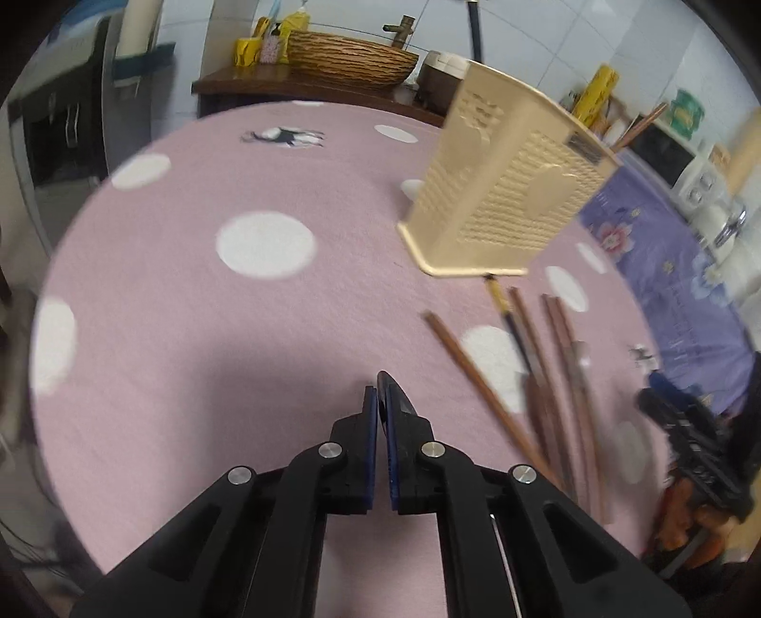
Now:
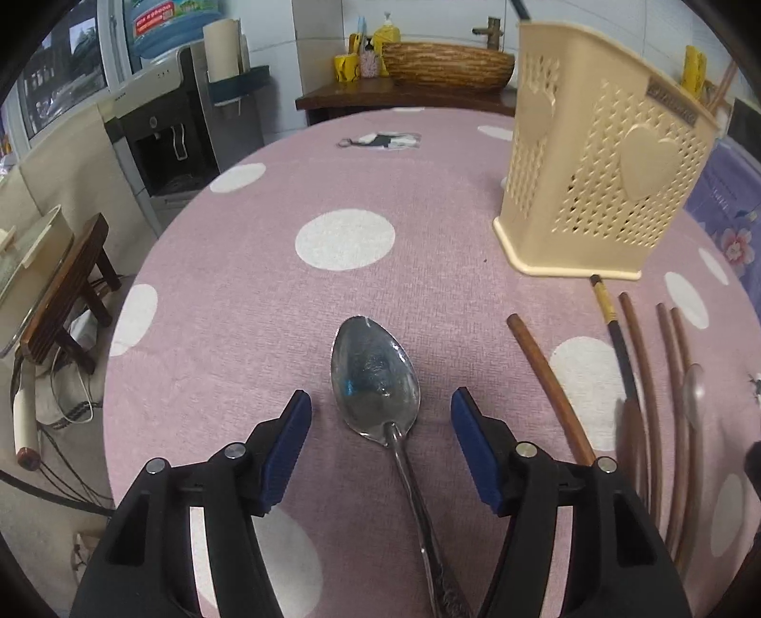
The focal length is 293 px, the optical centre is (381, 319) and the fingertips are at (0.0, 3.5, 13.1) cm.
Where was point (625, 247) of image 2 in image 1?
[517, 251]
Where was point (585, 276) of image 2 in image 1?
[480, 275]
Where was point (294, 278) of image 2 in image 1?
[222, 285]
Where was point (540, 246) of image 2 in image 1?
[446, 252]
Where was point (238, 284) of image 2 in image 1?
[163, 293]
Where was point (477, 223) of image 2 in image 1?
[383, 227]
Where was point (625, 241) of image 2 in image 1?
[518, 247]
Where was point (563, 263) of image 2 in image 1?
[463, 265]
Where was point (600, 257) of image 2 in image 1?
[494, 259]
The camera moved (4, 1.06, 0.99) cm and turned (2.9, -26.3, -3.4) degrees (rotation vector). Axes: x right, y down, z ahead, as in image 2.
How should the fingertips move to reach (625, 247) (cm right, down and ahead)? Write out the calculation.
Same point in image 1: (517, 251)
Lens distortion: too large to triangulate
Depth ≈ 14.8 cm
Right of the camera ≈ 17.2 cm
Down from the camera ≈ -5.1 cm
From the fingertips = (right, down, depth) - fingertips = (17.2, -5.1, 14.8) - (0.0, 3.5, 13.1) = (17.2, -8.6, 1.7) cm
Would the fingertips close on that exact spot? no
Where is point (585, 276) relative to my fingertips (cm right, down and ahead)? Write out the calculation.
Same point in image 1: (480, 275)
Lens distortion: too large to triangulate
Depth ≈ 17.0 cm
Right of the camera ≈ 14.6 cm
Down from the camera ≈ -3.0 cm
From the fingertips = (right, down, depth) - fingertips = (14.6, -3.0, 17.0) - (0.0, 3.5, 13.1) = (14.6, -6.5, 3.9) cm
Would the fingertips close on that exact spot? no
